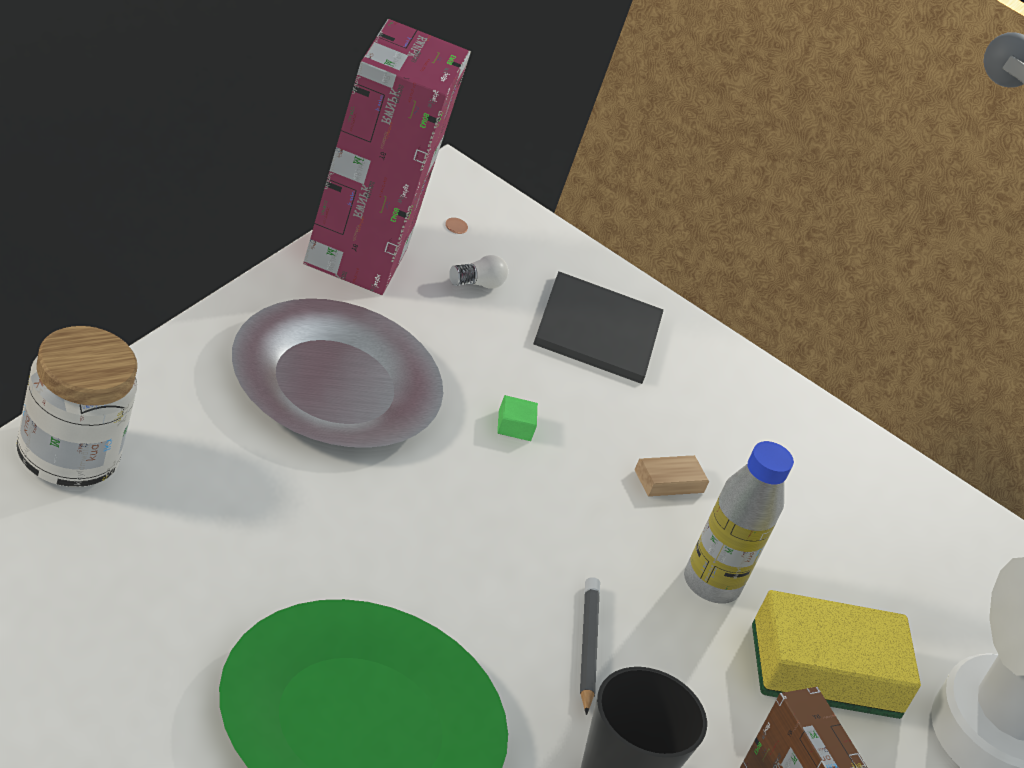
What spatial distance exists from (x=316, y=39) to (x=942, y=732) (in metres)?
2.108

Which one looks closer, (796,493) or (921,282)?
(796,493)

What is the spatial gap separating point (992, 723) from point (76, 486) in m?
0.659

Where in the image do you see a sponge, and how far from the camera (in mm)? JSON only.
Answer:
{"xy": [836, 653], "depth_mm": 1662}

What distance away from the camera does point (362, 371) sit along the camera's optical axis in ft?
5.888

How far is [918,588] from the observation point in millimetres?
1795

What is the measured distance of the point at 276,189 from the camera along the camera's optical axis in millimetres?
3246

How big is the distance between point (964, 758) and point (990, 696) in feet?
0.155

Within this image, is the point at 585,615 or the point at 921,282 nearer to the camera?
the point at 585,615

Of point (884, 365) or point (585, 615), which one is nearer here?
point (585, 615)

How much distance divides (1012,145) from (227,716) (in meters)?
0.979

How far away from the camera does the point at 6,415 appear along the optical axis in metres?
2.784

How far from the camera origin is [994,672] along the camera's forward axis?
165.3 cm

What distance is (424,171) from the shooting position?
5.947 feet

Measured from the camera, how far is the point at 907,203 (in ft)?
7.229

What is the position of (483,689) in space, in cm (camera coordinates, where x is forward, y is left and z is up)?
(157.6, 1.9, -20.4)

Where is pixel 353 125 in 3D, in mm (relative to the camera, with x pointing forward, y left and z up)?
(1784, 120, 195)

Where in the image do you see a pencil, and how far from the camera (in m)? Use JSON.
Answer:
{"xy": [589, 642], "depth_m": 1.642}

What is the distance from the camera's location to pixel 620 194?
2385 mm
